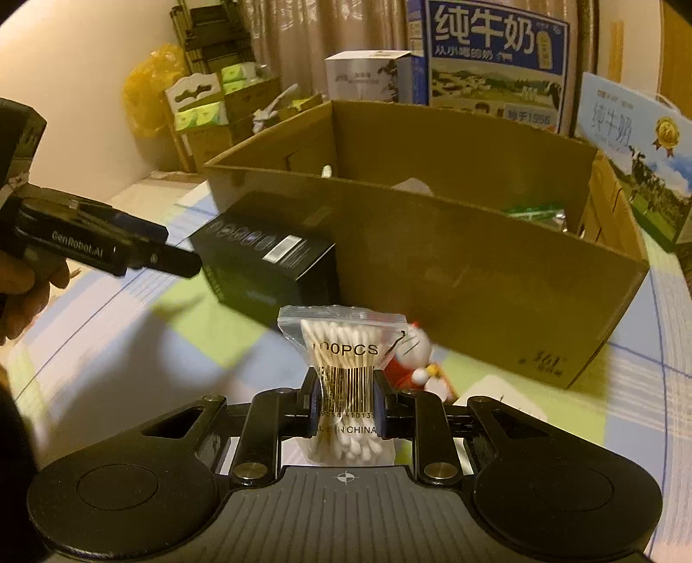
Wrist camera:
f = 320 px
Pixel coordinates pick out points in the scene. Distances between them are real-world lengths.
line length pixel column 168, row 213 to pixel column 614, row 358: 62.2 cm
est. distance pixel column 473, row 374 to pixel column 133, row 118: 176.2 cm
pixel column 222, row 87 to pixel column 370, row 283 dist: 161.4 cm
